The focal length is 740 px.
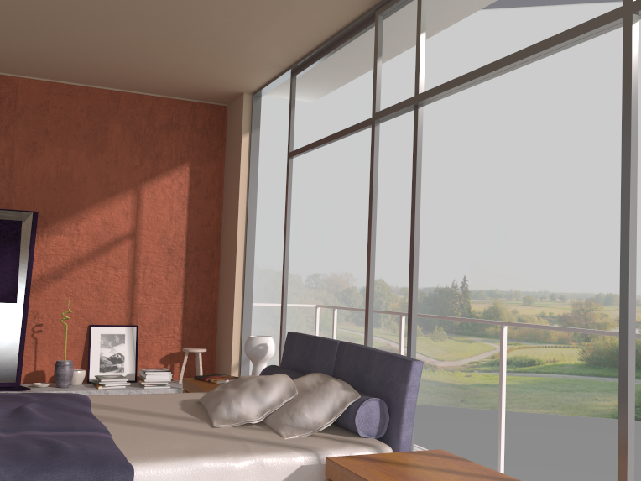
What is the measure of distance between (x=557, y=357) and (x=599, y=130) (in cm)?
705

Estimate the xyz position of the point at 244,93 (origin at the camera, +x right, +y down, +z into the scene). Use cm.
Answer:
(-75, -146, 741)

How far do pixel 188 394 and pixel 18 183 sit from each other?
138 inches

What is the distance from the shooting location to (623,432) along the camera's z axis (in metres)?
2.78

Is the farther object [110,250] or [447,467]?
[110,250]

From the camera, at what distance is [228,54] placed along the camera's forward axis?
6188 millimetres

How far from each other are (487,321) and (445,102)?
19.9 m

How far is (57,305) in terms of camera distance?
7197mm

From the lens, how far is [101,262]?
24.2 ft

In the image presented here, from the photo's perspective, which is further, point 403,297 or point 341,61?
point 403,297

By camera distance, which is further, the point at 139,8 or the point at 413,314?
the point at 139,8

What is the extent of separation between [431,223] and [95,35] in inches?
736

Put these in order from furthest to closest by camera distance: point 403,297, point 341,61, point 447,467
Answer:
point 403,297, point 341,61, point 447,467

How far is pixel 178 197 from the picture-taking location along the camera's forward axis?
7687 millimetres

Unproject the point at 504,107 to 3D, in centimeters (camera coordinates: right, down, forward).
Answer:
(584, -420, 2336)

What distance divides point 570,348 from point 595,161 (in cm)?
576

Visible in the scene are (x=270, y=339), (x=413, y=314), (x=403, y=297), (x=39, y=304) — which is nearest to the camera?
(x=413, y=314)

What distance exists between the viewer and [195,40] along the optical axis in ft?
19.3

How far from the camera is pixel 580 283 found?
2233 centimetres

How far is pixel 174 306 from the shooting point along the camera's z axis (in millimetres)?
7625

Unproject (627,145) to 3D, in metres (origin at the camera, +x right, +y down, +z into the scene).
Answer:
(1.19, -0.37, 2.84)

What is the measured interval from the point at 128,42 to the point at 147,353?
3102 millimetres

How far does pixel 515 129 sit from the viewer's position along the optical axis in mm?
23214
